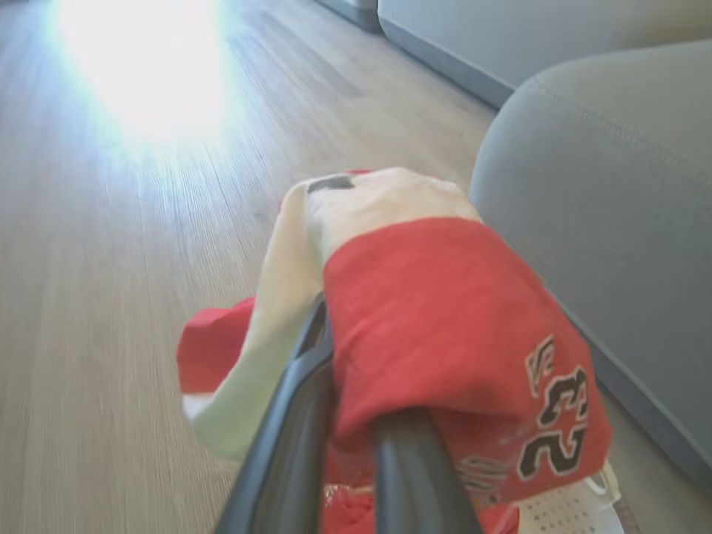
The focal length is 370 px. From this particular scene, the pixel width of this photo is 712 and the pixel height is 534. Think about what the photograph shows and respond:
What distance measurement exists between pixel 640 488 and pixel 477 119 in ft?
3.20

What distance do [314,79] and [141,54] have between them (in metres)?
0.78

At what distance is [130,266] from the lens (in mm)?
684

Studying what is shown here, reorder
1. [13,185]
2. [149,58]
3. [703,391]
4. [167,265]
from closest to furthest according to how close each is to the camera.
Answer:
[703,391] → [167,265] → [13,185] → [149,58]

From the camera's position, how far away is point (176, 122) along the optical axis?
1054 mm

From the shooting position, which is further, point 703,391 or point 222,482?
point 222,482

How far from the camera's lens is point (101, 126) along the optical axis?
1.04 meters

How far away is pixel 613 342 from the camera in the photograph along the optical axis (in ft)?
1.40

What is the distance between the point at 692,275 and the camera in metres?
0.33

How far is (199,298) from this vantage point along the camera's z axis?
0.63 m

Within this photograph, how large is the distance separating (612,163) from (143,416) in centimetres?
66.0

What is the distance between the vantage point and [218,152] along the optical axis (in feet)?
3.10

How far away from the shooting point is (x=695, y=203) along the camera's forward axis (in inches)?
12.36

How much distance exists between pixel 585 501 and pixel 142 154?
3.636 feet

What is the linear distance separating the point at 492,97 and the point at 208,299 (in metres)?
0.95

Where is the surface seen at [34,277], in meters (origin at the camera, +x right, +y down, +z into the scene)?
(-0.603, 0.019, 0.671)

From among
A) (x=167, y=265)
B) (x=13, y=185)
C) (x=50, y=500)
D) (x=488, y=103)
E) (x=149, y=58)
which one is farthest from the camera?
(x=149, y=58)

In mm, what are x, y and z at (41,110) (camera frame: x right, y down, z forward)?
(-1014, -506, 1129)

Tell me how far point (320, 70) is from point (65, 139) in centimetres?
84.1

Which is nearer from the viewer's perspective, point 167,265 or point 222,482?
point 222,482

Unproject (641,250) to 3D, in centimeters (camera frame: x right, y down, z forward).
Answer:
(29.2, -1.7, 36.2)

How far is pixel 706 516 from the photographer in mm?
424

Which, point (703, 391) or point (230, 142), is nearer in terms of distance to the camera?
point (703, 391)
